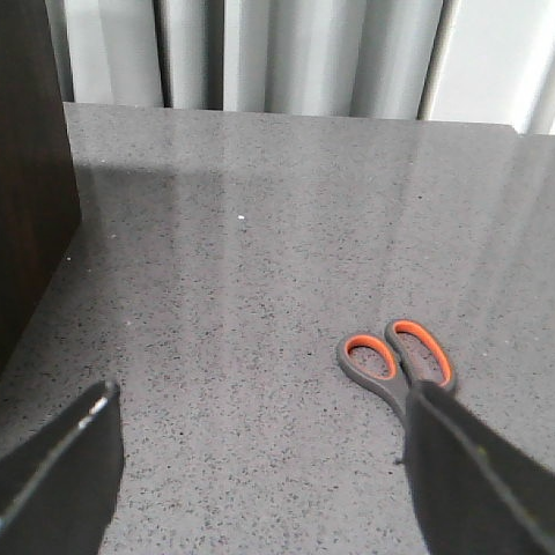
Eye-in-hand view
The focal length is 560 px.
- the scissors offset left or right of the jaws: right 84 millimetres
- fingers to the scissors forward along the gripper's axis: 223 millimetres
